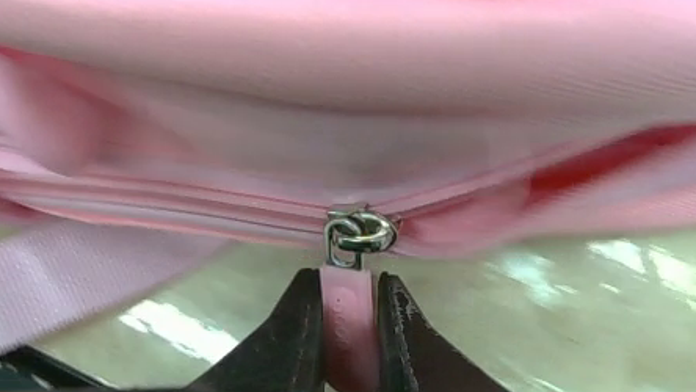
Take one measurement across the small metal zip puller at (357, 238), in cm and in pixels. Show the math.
Physical span ≈ 1.5 cm
Edge pixels: (325, 238), (397, 238)
Span in the image = 397 - 325 = 72 px
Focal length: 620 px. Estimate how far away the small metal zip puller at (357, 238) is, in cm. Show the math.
Distance from the camera = focal length * physical span / span in the image = 620 * 1.5 / 72 = 12.9 cm
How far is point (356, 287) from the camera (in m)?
0.12
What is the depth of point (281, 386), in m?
0.08
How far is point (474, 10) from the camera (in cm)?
7.7
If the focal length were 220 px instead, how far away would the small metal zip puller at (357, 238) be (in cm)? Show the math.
Distance from the camera = focal length * physical span / span in the image = 220 * 1.5 / 72 = 4.6 cm
